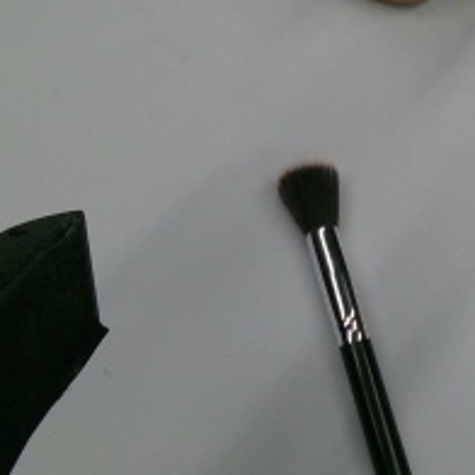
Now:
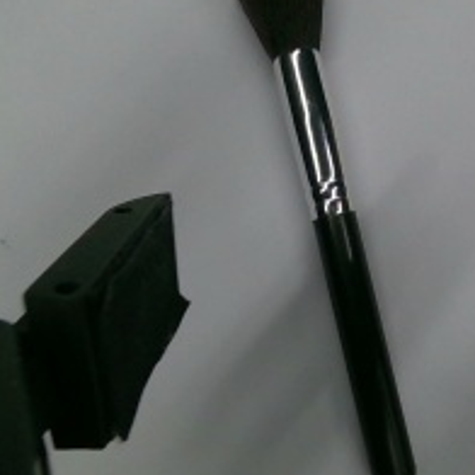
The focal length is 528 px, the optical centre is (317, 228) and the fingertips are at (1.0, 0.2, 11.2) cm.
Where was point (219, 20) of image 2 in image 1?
[266, 209]
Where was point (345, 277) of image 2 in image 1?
[366, 388]
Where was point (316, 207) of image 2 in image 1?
[341, 336]
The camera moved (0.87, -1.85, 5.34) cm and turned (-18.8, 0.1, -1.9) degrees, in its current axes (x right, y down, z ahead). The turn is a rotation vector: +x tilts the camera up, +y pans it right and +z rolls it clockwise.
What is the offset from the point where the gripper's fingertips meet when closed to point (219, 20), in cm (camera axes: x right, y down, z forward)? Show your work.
Same point in image 1: (266, 209)
Lens distortion: small
With the camera's turn undone = (266, 209) rotated by (18.8, -0.1, 1.9) degrees = (265, 25)
Shift in x = 265 - 219 = 46 px
Pixels from centre = 265 - 317 = -52 px
Depth = (focal length * move right - pixels from centre * move ahead) / shift = (528 * 0.87 - (-52) * 5.34) / 46 = (459.36 - (-277.68)) / 46 = 737.04 / 46 = 16.0 cm
Right of the camera = (x - centre x) * depth / focal length = (219 - 317) * 16.0 / 528 = -3.0 cm
Down from the camera = (y - centre y) * depth / focal length = (20 - 228) * 16.0 / 528 = -6.3 cm
Offset = (right, down, depth) - fingertips = (-3.0, -6.3, 16.0) - (1.0, 0.2, 11.2) = (-4.0, -6.5, 4.8) cm
Between the fingers? no
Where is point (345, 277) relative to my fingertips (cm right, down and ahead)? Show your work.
Same point in image 1: (366, 388)
Lens distortion: small
With the camera's turn undone = (366, 388) rotated by (18.8, -0.1, 1.9) degrees = (361, 212)
Shift in y = 212 - 277 = -65 px
Pixels from centre = 212 - 228 = -16 px
Depth = (focal length * move down - pixels from centre * move ahead) / shift = (528 * (-1.85) - (-16) * 5.34) / (-65) = (-976.8 - (-85.44)) / (-65) = -891.36 / (-65) = 13.7 cm
Right of the camera = (x - centre x) * depth / focal length = (345 - 317) * 13.7 / 528 = 0.7 cm
Down from the camera = (y - centre y) * depth / focal length = (277 - 228) * 13.7 / 528 = 1.3 cm
Offset = (right, down, depth) - fingertips = (0.7, 1.3, 13.7) - (1.0, 0.2, 11.2) = (-0.3, 1.1, 2.5) cm
Between the fingers? no
